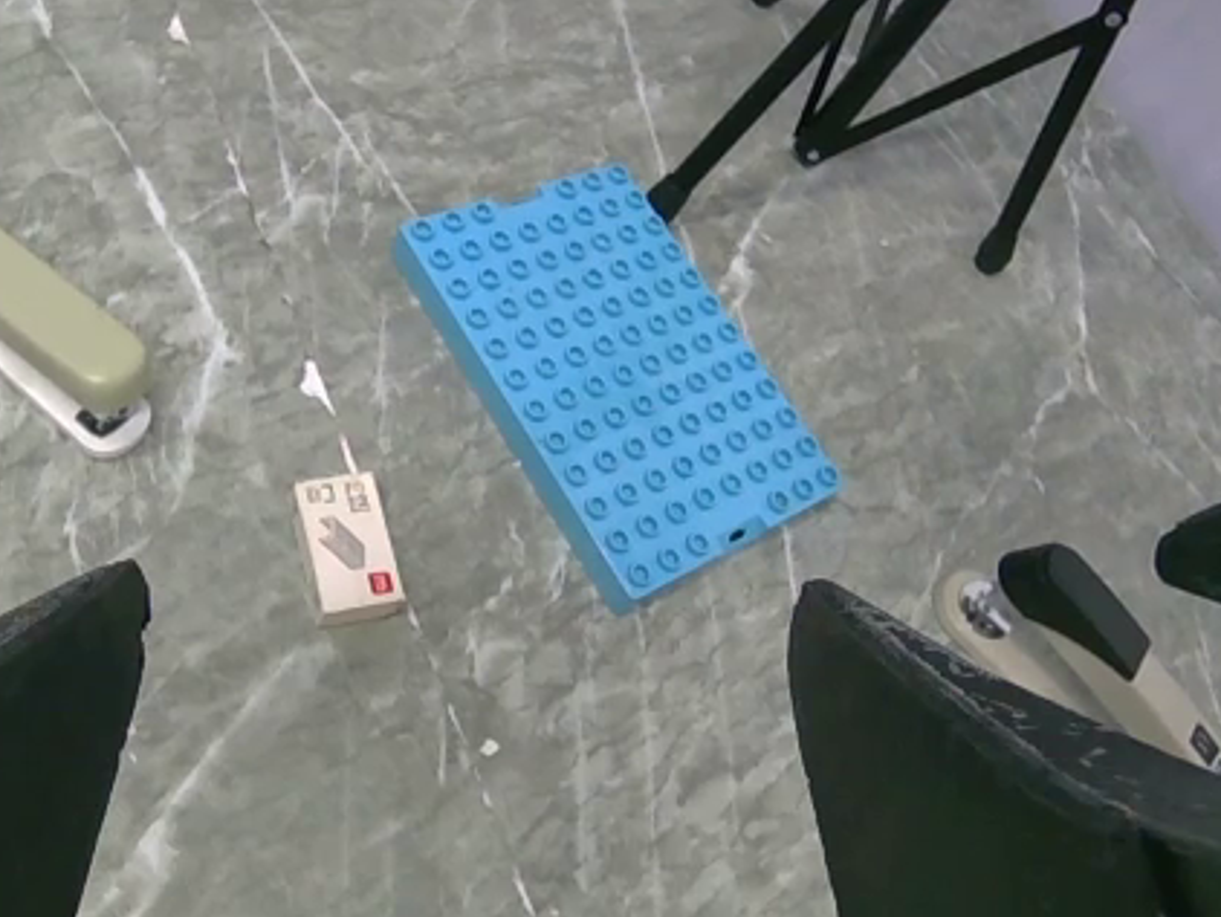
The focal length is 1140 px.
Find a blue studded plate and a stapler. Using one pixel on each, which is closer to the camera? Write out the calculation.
Blue studded plate: pixel (632, 397), depth ≈ 48.7 cm
Stapler: pixel (27, 319), depth ≈ 38.6 cm
Compare the depths: 38.6 < 48.7
Closer to the camera: stapler
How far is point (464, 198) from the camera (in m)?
0.535
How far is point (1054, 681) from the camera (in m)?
0.515
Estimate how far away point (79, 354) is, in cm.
38.2
